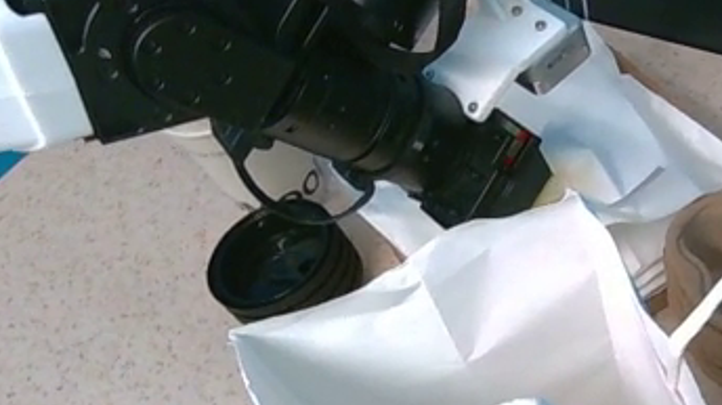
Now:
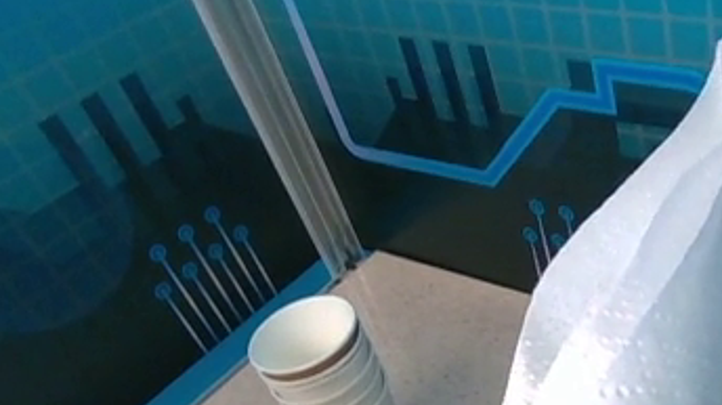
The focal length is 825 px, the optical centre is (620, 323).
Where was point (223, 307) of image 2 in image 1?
hidden
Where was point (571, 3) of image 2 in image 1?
out of view
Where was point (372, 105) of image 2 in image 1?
out of view
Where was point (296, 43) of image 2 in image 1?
out of view
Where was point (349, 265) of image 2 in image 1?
out of view
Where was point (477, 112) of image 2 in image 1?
out of view
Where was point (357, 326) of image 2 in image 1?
out of view
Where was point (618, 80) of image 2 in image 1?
out of view
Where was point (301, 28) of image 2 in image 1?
out of view
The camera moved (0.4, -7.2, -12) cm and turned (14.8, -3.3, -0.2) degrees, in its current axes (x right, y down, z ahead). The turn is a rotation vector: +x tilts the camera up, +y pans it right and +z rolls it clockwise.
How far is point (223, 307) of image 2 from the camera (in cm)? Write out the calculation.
Same point in image 1: hidden, so can't triangulate
Depth by eye: about 96.5 cm
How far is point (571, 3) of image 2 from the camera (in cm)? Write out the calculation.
Same point in image 1: out of view, so can't triangulate
Depth by eye: about 65.9 cm
